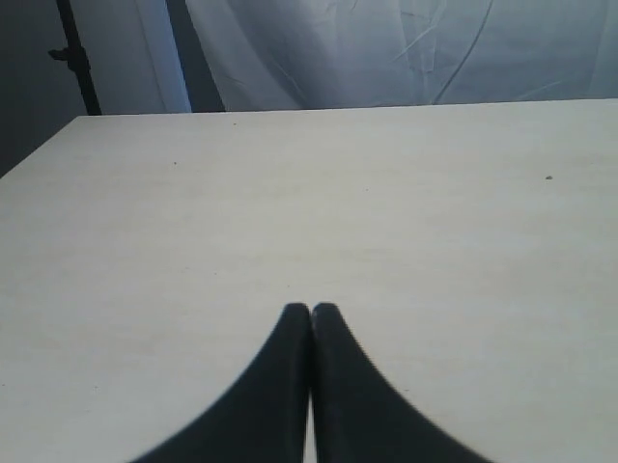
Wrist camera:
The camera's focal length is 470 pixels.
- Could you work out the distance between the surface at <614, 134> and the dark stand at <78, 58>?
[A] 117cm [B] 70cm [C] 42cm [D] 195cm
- B
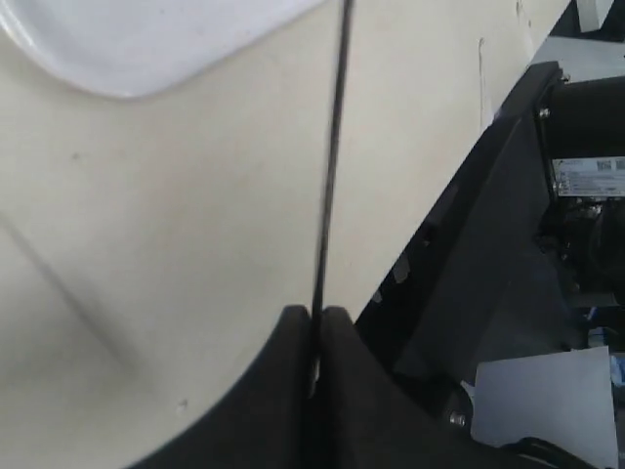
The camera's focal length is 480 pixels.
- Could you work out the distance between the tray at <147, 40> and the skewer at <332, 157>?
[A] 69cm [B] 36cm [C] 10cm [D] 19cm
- C
